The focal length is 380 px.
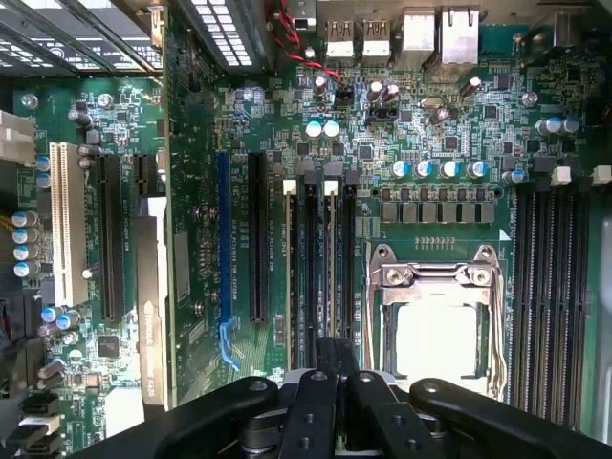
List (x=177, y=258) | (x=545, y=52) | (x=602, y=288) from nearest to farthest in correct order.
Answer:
(x=177, y=258) → (x=545, y=52) → (x=602, y=288)

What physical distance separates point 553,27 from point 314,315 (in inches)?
7.22

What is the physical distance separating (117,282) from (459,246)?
0.616ft

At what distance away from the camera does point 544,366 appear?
0.676 feet

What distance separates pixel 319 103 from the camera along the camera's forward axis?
0.202 meters

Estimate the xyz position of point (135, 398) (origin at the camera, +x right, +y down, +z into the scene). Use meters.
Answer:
(-0.094, 0.091, 0.206)

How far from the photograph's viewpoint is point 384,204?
0.659 ft

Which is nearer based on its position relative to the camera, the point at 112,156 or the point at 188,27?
the point at 188,27

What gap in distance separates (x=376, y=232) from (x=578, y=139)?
0.392 ft

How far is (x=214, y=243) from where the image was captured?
187mm

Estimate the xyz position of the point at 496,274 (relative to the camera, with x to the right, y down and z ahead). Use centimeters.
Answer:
(10.3, 2.2, 20.2)

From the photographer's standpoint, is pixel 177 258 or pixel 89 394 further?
pixel 89 394

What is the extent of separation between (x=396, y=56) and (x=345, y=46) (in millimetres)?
26

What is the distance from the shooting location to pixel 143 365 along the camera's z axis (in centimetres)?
14.0

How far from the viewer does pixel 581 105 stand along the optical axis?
0.199 metres

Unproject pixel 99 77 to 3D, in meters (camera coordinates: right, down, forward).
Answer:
(-0.112, -0.085, 0.204)

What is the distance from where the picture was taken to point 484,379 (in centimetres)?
20.4

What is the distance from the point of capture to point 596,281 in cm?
20.3

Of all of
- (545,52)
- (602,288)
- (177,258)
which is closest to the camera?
(177,258)

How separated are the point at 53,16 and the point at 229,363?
0.586 feet

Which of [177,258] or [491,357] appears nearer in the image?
[177,258]

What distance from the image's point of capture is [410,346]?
202 millimetres

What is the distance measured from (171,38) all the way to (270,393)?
126mm
